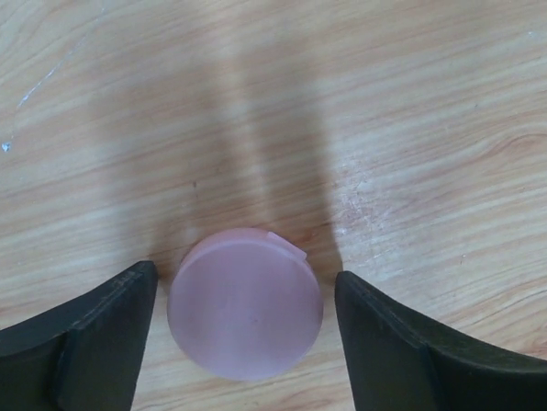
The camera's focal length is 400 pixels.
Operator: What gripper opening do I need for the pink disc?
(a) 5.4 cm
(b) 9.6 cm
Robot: a
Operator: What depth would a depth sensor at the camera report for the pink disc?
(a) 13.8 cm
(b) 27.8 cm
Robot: a
